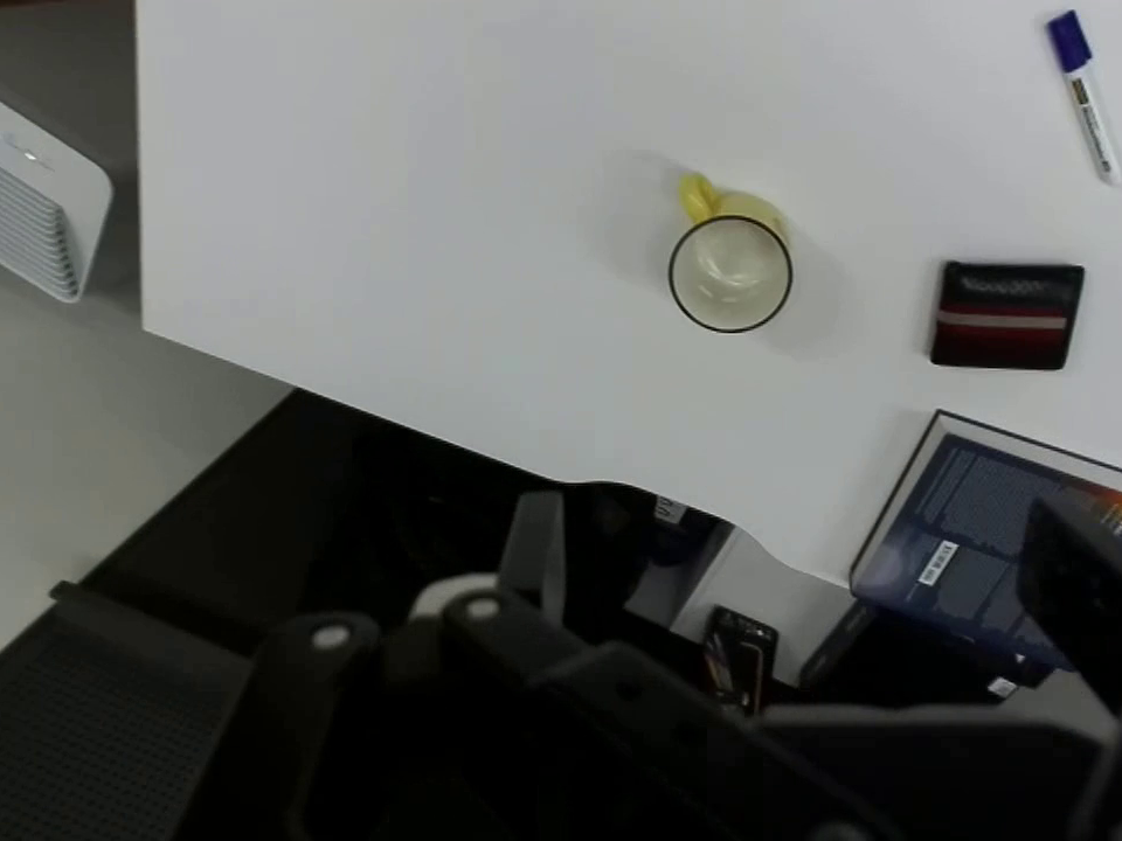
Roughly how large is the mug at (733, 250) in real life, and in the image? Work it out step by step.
True size ≈ 11.4 cm
Endpoints: (722, 332), (742, 193)
Size in pixels = sqrt((742 - 722)^2 + (332 - 193)^2) = 140 px
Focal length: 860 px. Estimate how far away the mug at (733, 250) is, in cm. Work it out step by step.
Depth = focal length * true size / size in pixels = 860 * 11.4 / 140 = 70.0 cm
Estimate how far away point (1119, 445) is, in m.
0.766
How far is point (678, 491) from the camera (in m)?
0.884
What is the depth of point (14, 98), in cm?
110.5
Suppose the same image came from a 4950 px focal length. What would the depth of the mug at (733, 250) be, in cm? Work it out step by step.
Depth = focal length * true size / size in pixels = 4950 * 11.4 / 140 = 403.1 cm
